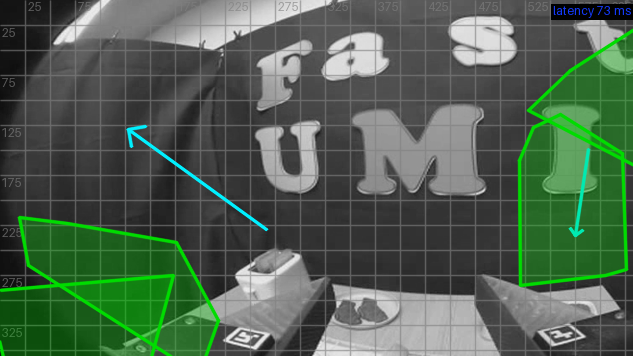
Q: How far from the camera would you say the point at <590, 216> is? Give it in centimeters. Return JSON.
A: {"value_cm": 44.5}
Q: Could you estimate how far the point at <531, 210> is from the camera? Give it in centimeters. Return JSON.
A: {"value_cm": 54.5}
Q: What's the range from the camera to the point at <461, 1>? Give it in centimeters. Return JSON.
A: {"value_cm": 59.3}
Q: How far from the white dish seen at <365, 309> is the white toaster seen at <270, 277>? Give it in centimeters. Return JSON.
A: {"value_cm": 26.4}
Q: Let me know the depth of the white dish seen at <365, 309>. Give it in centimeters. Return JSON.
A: {"value_cm": 65.1}
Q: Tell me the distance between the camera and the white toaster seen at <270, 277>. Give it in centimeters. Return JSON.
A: {"value_cm": 66.3}
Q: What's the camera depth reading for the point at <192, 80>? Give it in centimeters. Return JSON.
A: {"value_cm": 112.8}
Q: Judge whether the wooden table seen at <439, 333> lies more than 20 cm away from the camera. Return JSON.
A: {"value": true}
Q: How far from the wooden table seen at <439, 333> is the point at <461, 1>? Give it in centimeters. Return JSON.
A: {"value_cm": 106.4}
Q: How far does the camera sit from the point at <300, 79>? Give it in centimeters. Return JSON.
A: {"value_cm": 92.9}
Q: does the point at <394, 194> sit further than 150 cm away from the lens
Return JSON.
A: {"value": false}
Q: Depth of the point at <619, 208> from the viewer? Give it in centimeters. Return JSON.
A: {"value_cm": 39.2}
